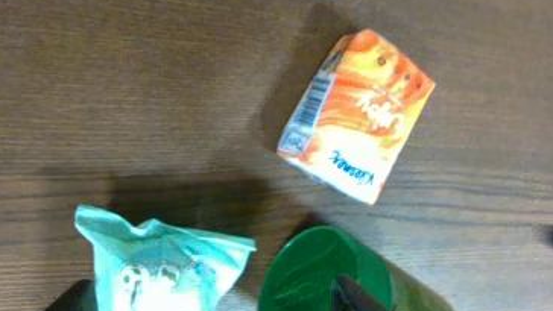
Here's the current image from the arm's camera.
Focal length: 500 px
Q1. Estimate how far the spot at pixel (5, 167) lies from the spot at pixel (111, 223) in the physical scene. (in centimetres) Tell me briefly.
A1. Just about 5.3 cm.

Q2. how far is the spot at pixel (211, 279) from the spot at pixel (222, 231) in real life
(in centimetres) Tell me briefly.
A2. approx 3.7 cm

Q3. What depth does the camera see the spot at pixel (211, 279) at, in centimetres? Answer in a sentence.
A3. It's roughly 22.1 cm from the lens.

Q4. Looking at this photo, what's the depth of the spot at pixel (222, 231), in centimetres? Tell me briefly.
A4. Somewhere near 25.4 cm.

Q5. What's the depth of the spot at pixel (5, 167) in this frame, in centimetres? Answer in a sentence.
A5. It's about 20.1 cm away.

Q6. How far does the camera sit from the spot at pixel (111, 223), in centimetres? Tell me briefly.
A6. Estimated at 20.5 cm.

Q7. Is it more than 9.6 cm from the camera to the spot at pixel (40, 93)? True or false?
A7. True.

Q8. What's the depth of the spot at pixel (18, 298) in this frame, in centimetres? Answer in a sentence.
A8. It's 21.3 cm away.

